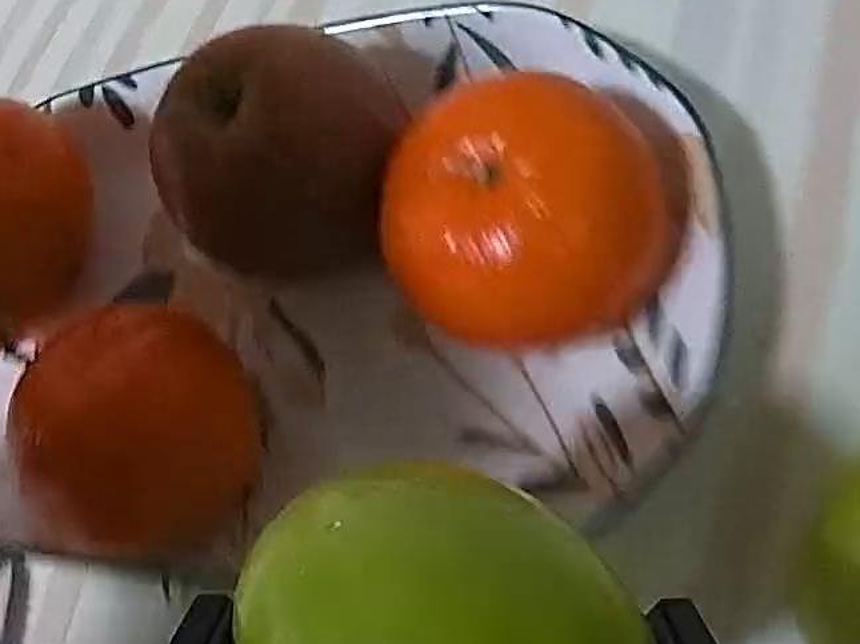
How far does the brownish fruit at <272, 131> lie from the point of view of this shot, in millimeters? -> 170 mm
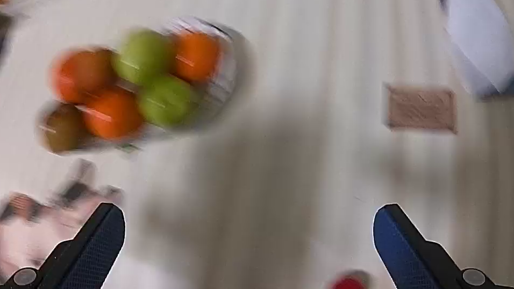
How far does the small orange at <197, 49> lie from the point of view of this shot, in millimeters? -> 344 mm
